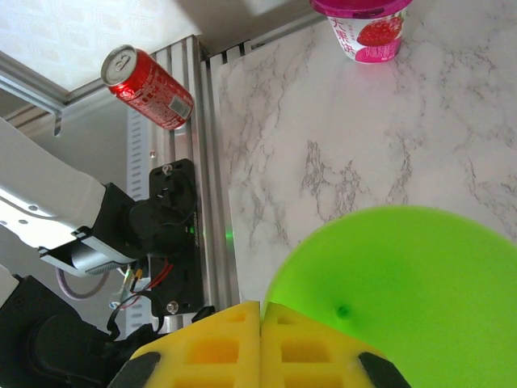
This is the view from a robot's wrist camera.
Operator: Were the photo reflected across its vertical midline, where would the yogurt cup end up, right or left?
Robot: left
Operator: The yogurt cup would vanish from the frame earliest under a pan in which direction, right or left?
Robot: left
